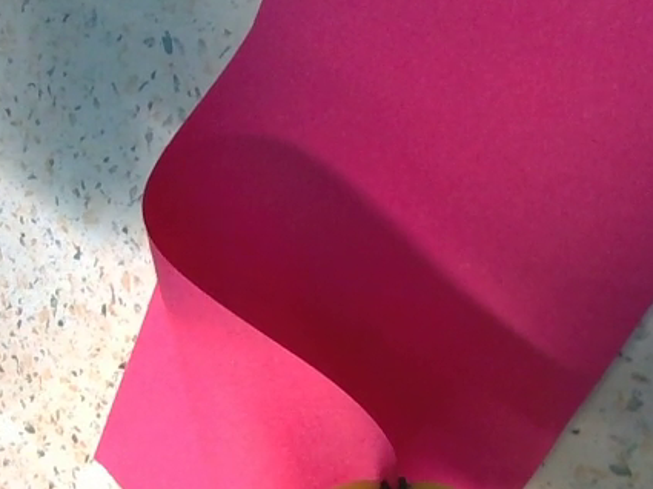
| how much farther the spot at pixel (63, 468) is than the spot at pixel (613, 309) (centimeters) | 8.3 |
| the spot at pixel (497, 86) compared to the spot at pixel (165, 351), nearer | spot at pixel (497, 86) |
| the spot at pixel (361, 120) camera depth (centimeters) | 11.6 |
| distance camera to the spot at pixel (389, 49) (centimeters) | 11.3 |
